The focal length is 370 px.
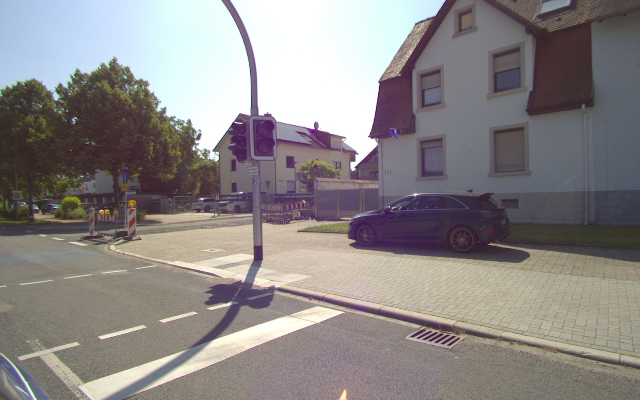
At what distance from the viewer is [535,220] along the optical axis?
13757mm

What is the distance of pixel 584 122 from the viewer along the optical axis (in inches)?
500

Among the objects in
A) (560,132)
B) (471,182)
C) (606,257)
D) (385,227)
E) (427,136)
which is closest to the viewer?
(606,257)

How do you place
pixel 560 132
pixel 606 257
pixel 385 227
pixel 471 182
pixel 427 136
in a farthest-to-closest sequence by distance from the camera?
pixel 427 136 → pixel 471 182 → pixel 560 132 → pixel 385 227 → pixel 606 257

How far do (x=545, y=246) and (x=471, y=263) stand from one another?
334 centimetres

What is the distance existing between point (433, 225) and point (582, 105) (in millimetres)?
7758

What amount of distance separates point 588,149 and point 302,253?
1054 centimetres

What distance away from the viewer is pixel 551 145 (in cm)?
1342

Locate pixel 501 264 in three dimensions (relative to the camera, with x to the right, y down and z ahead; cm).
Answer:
(351, 122, 711)

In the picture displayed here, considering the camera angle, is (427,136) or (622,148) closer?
(622,148)

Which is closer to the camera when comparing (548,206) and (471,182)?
(548,206)

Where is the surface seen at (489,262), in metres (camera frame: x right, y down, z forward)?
(3.41, 1.23, 7.41)

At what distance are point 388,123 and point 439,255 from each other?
10.8 meters

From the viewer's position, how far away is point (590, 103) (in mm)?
12369

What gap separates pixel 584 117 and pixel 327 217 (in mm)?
14167

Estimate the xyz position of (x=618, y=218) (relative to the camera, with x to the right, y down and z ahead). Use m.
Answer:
(9.76, 0.59, 12.12)

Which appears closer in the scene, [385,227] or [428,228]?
[428,228]

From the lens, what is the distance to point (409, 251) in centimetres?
919

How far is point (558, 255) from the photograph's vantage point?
7.98 meters

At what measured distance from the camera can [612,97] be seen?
1218 cm

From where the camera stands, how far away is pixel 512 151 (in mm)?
14445

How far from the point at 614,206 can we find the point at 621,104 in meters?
3.22

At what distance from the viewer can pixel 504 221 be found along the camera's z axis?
8675mm
